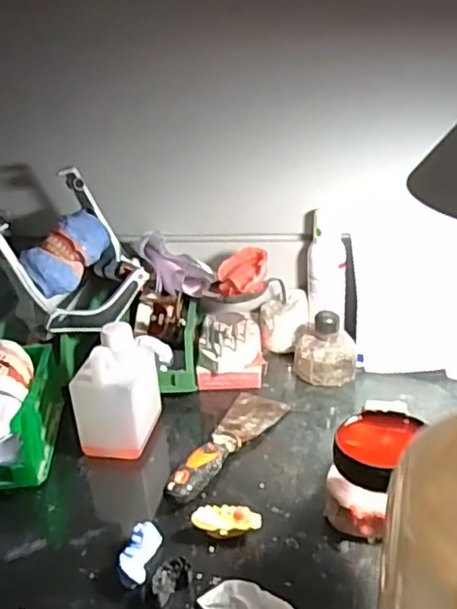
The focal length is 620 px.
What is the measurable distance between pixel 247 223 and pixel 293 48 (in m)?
0.32

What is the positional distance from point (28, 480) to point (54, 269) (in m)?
0.26

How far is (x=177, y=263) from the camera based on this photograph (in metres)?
0.79

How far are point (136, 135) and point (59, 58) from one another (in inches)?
6.57

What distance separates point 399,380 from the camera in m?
0.78

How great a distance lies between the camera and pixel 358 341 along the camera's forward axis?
79.1cm

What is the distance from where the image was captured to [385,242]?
0.78 m

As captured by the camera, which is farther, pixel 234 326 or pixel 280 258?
pixel 280 258

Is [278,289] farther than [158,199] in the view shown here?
No

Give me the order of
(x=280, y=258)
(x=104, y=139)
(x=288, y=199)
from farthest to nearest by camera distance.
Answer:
(x=288, y=199) → (x=104, y=139) → (x=280, y=258)

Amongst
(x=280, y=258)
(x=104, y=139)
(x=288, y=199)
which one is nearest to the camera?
(x=280, y=258)

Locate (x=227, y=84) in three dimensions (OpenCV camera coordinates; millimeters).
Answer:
(-3, -387, 1106)

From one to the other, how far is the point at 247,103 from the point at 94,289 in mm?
483

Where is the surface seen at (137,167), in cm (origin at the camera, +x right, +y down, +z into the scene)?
(-15.7, -23.6, 108.0)

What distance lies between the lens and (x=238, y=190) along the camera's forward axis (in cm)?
115.9

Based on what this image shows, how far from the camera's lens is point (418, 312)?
777mm

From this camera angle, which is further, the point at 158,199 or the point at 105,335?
the point at 158,199

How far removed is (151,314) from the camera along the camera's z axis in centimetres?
81.7

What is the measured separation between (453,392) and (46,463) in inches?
18.96

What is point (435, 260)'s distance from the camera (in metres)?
0.77

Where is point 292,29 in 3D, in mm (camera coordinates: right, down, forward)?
(114, -486, 1115)

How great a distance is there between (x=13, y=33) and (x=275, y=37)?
449 millimetres

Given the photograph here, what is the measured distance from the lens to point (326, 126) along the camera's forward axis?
44.93 inches
